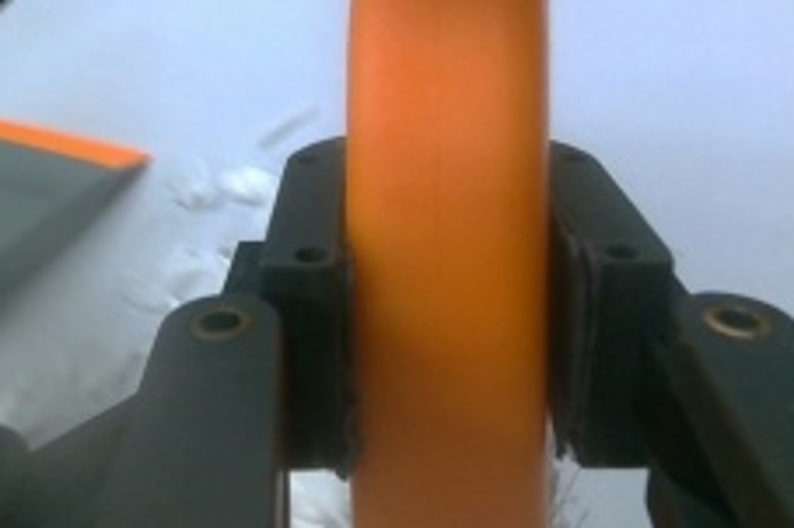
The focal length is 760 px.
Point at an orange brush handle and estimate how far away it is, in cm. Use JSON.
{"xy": [445, 138], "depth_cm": 8.2}
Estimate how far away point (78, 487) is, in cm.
6.2
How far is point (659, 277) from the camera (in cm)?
7.6
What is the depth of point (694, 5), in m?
0.32
